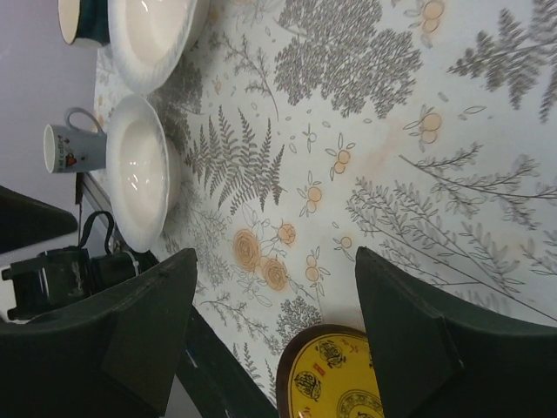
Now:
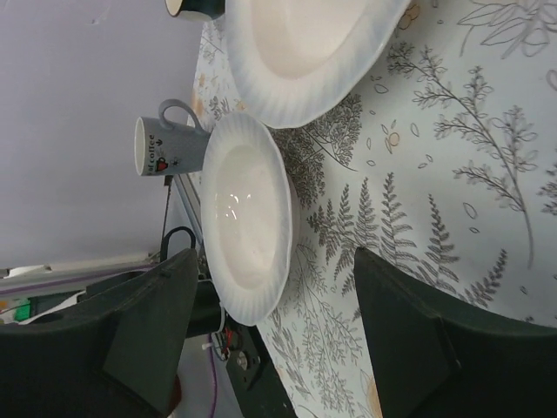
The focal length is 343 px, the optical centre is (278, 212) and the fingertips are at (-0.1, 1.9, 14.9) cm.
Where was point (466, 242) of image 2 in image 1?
[255, 123]
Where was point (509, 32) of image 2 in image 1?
[250, 15]
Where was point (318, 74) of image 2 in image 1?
[167, 51]
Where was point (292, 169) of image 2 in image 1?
[171, 132]
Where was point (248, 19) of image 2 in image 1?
[126, 36]
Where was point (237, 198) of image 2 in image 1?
[135, 163]
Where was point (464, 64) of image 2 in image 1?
[238, 35]
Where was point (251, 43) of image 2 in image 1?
[129, 49]
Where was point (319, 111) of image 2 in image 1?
[170, 70]
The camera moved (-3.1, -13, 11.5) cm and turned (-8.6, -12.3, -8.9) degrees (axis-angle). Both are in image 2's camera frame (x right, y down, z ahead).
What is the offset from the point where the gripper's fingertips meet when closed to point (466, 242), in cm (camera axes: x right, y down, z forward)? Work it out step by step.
Same point in image 1: (255, 123)
Lens distortion: small
With the camera's turn undone = (255, 123) rotated by (8.6, 12.3, 8.9) degrees = (349, 67)
Parallax in y = 67 − 242 = -175 px
Pixels from centre = 67 − 212 = -145 px
Depth = (focal length × move down − pixels from centre × move ahead) / parallax = (343 × (-13) − (-145) × 11.5) / (-175) = (-4459 − (-1667.5)) / (-175) = -2791.5 / (-175) = 16.0 cm
Right of the camera = (x − centre x) × depth / focal length = (466 − 278) × 16.0 / 343 = 8.8 cm
Down from the camera = (y − centre y) × depth / focal length = (242 − 212) × 16.0 / 343 = 1.4 cm
Offset = (right, down, depth) − fingertips = (8.8, 1.4, 16.0) − (-0.1, 1.9, 14.9) = (8.9, -0.5, 1.1) cm
If I closed now, would that point be between the fingertips? no
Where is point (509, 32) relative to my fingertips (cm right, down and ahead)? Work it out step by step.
Same point in image 1: (250, 15)
Lens distortion: small
With the camera's turn undone = (250, 15) rotated by (8.6, 12.3, 8.9) degrees = (364, -61)
Parallax in x = 364 − 509 = -145 px
Pixels from centre = 364 − 278 = 86 px
Depth = (focal length × move right − pixels from centre × move ahead) / parallax = (343 × (-3.1) − 86 × 11.5) / (-145) = (-1063.3 − 989) / (-145) = -2052.3 / (-145) = 14.2 cm
Right of the camera = (x − centre x) × depth / focal length = (509 − 278) × 14.2 / 343 = 9.6 cm
Down from the camera = (y − centre y) × depth / focal length = (32 − 212) × 14.2 / 343 = -7.5 cm
Offset = (right, down, depth) − fingertips = (9.6, -7.5, 14.2) − (-0.1, 1.9, 14.9) = (9.7, -9.4, -0.7) cm
If I closed now, would that point be between the fingertips? no
